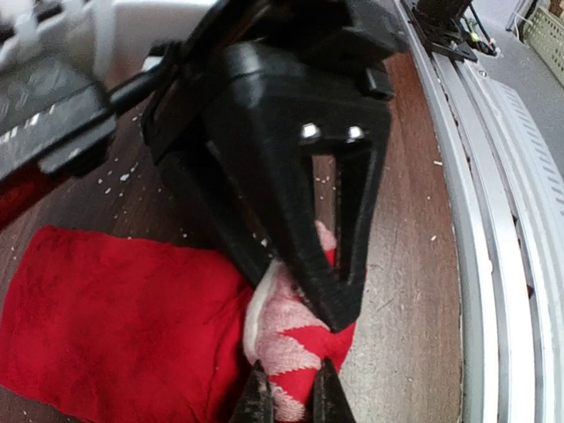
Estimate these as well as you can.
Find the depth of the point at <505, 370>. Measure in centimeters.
Depth: 10.9 centimeters.
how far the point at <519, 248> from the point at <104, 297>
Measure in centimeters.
The distance is about 22.4 centimeters.
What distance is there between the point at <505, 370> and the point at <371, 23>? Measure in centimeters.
roughly 16.1 centimeters
